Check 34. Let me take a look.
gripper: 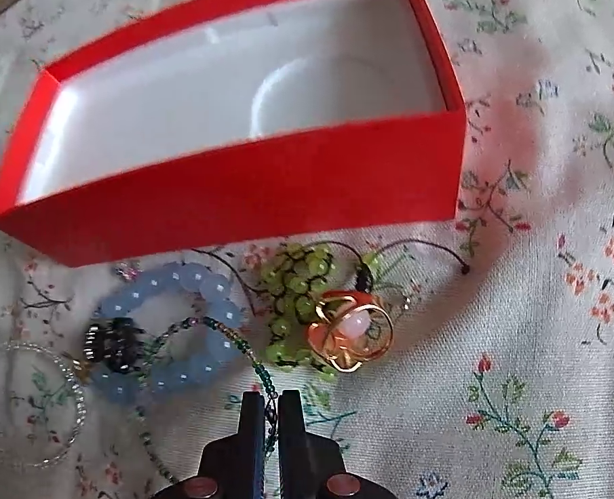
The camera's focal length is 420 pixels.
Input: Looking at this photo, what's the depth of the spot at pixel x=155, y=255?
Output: 17.5 cm
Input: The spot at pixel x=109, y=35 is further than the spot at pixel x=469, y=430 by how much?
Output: 4.4 cm
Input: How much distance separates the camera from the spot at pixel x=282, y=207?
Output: 14.1 cm
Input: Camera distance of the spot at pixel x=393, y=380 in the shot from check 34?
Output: 13.1 cm
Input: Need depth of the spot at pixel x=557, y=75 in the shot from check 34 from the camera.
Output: 15.4 cm
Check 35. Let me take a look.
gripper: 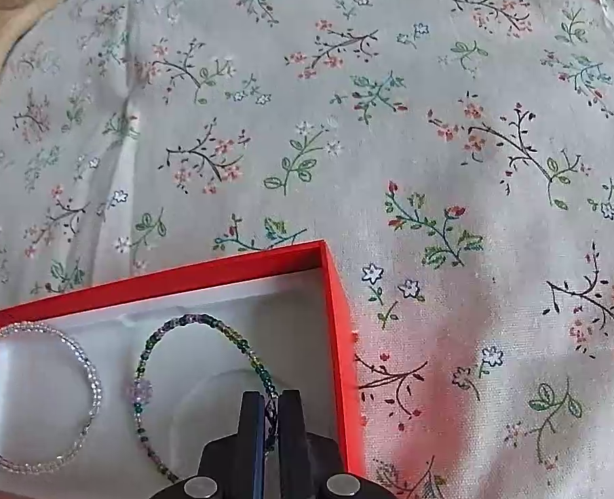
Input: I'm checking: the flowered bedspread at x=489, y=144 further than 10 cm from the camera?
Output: yes
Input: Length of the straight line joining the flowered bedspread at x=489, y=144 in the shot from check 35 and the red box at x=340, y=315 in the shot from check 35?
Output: 12.4 cm
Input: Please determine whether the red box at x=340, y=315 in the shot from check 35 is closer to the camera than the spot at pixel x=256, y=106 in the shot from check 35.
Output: yes
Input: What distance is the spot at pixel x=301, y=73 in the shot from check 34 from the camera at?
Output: 14.7 cm
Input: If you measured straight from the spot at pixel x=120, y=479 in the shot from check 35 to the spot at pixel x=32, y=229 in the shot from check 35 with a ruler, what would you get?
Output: 19.8 cm
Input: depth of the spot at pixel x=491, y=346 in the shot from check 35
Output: 15.3 cm
